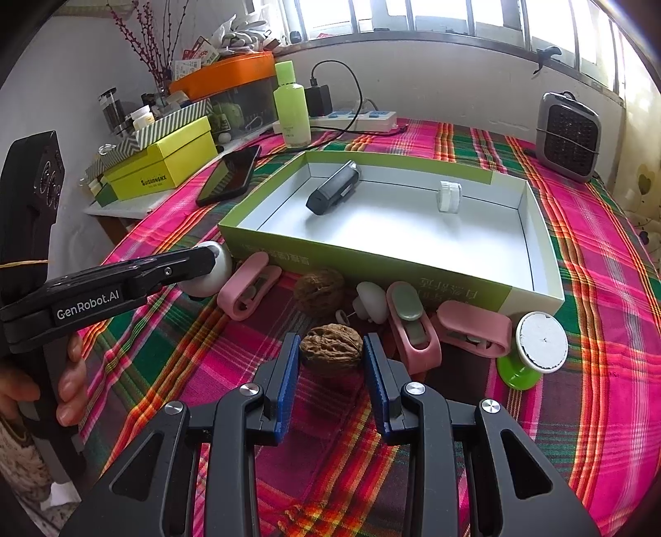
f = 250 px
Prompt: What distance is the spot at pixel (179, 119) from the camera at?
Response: Approximately 364 millimeters

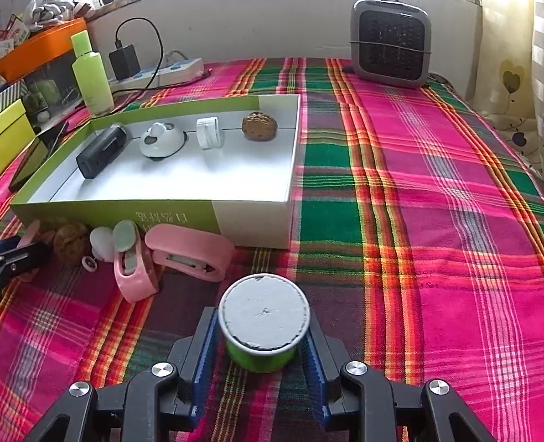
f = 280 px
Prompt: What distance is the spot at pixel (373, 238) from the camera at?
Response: Approximately 159 millimeters

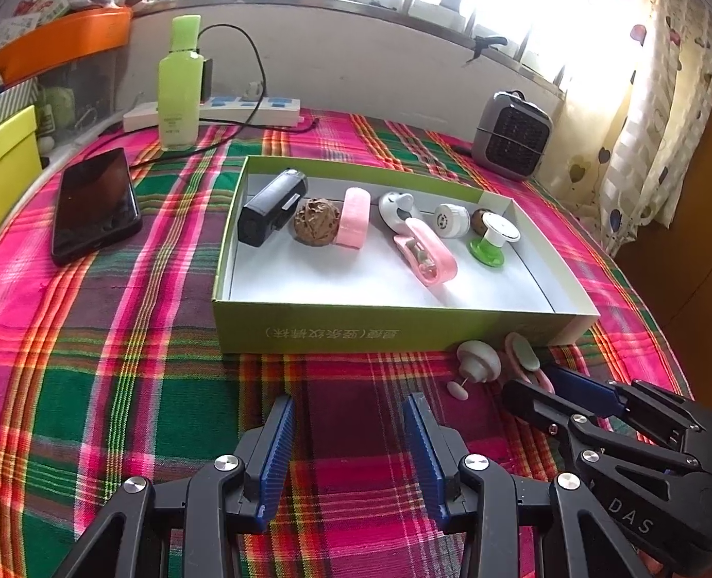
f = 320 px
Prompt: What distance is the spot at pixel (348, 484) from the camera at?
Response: Approximately 109 millimeters

